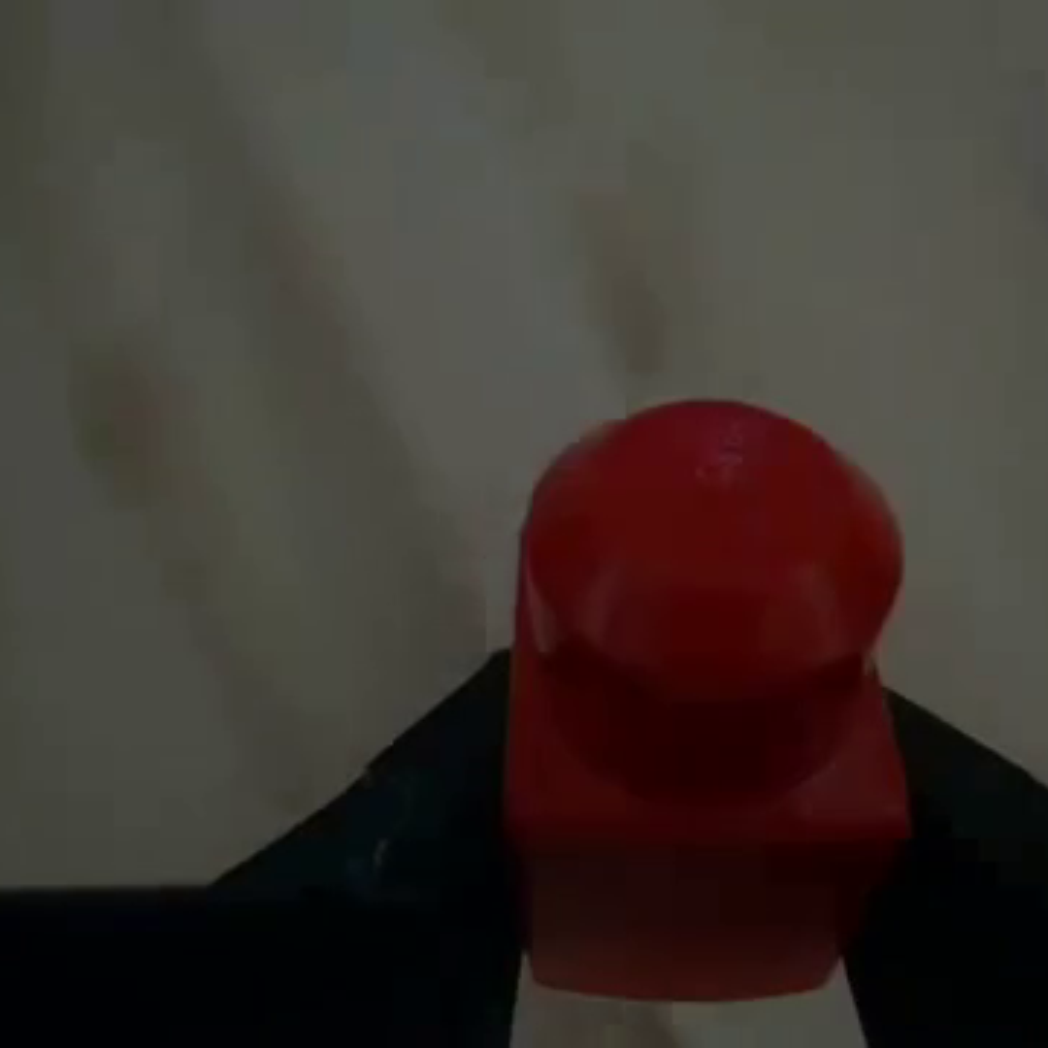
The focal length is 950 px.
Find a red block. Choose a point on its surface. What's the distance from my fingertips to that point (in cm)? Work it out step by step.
Where the fingertips would meet: pixel (679, 691), depth: about 10.9 cm
Red block: pixel (705, 761), depth: about 6.6 cm
Ahead = object depth - fingertip depth = 6.6 - 10.9 = -4.3 cm
Right of the fingertips: about -0.2 cm
Down from the fingertips: about -0.2 cm
Straight-line distance = sqrt(ahead^2 + right^2 + down^2) = sqrt((-4.3)^2 + (-0.2)^2 + (-0.2)^2) = 4.3 cm
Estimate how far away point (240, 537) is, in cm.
16.6
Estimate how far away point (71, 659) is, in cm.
16.4
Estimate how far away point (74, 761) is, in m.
0.162
